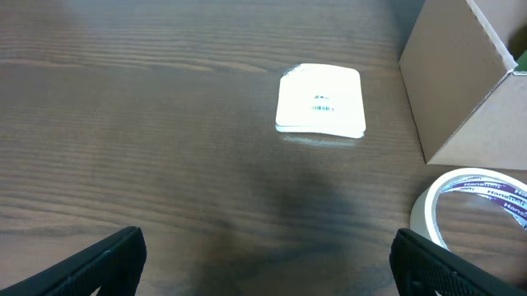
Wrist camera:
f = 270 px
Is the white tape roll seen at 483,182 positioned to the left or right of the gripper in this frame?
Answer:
Right.
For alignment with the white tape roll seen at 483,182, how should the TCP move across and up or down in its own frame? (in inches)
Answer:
Right by 6.3 inches; down by 1.3 inches.
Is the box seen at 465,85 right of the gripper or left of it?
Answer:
Right.
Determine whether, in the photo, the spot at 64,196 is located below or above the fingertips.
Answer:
Above.
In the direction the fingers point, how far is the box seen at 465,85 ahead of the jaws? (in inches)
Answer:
4.2 inches.
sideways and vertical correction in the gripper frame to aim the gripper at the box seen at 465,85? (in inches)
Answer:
Right by 5.3 inches; up by 1.3 inches.
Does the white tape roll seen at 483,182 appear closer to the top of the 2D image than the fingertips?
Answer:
Yes.
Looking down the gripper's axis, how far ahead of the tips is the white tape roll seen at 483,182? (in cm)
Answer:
9.1 centimeters.
